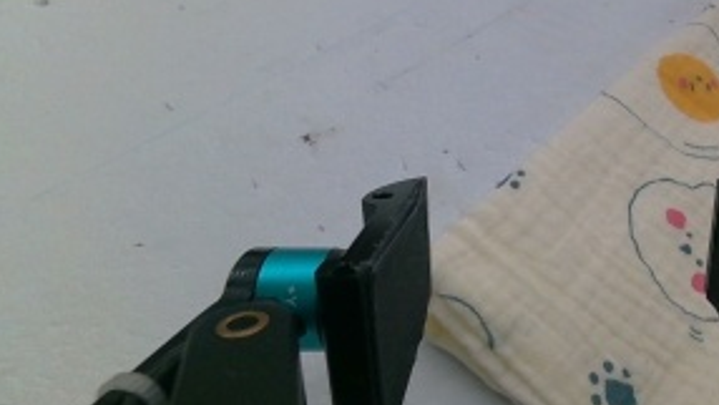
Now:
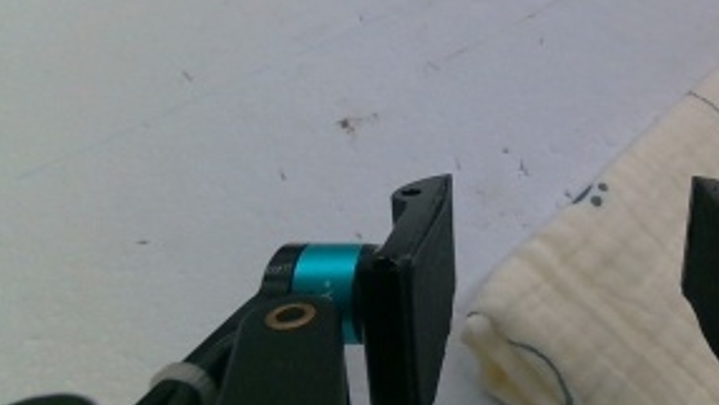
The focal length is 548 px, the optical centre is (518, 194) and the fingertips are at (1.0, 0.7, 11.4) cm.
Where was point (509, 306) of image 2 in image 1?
[439, 267]
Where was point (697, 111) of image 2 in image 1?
[605, 107]
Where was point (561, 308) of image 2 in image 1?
[484, 268]
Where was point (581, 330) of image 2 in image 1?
[500, 284]
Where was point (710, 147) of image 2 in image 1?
[615, 136]
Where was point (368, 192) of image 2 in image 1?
[329, 194]
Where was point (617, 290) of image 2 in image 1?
[532, 254]
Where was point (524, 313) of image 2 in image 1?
[451, 272]
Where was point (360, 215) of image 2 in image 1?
[322, 213]
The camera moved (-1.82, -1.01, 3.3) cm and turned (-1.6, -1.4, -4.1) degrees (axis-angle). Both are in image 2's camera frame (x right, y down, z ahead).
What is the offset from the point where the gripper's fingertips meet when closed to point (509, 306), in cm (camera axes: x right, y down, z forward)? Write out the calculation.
Same point in image 1: (439, 267)
Lens distortion: small
Corrected for the turn = (439, 267) rotated by (1.6, 1.4, 4.1) degrees = (448, 246)
Shift in x = 448 − 509 = -61 px
Pixels from centre = 448 − 518 = -70 px
Depth = (focal length × move right − pixels from centre × move ahead) / shift = (548 × (-1.82) − (-70) × 3.3) / (-61) = (-997.36 − (-231)) / (-61) = -766.36 / (-61) = 12.6 cm
Right of the camera = (x − centre x) × depth / focal length = (509 − 518) × 12.6 / 548 = -0.2 cm
Down from the camera = (y − centre y) × depth / focal length = (306 − 194) × 12.6 / 548 = 2.6 cm
Offset = (right, down, depth) − fingertips = (-0.2, 2.6, 12.6) − (1.0, 0.7, 11.4) = (-1.2, 1.9, 1.2) cm
Is that point where the fingertips would close? no
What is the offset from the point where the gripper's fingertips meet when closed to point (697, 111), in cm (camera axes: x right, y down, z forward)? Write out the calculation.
Same point in image 1: (605, 107)
Lens distortion: small
Corrected for the turn = (605, 107) rotated by (1.6, 1.4, 4.1) degrees = (626, 98)
Shift in x = 626 − 697 = -71 px
Pixels from centre = 626 − 518 = 108 px
Depth = (focal length × move right − pixels from centre × move ahead) / shift = (548 × (-1.82) − 108 × 3.3) / (-71) = (-997.36 − 356.4) / (-71) = -1353.76 / (-71) = 19.1 cm
Right of the camera = (x − centre x) × depth / focal length = (697 − 518) × 19.1 / 548 = 6.2 cm
Down from the camera = (y − centre y) × depth / focal length = (111 − 194) × 19.1 / 548 = -2.9 cm
Offset = (right, down, depth) − fingertips = (6.2, -2.9, 19.1) − (1.0, 0.7, 11.4) = (5.2, -3.6, 7.7) cm
Is that point where the fingertips would close? no
